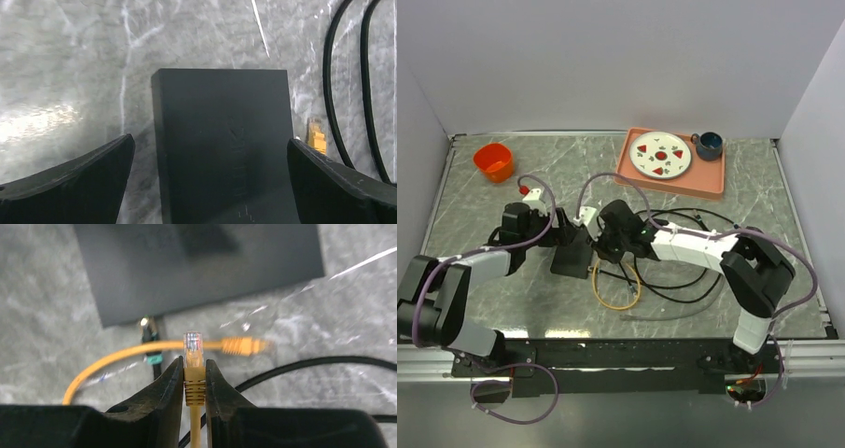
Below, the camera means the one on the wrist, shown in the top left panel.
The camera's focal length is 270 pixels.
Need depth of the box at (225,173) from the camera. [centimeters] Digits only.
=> 17.7
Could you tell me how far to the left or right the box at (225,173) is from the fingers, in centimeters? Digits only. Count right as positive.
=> 0.9
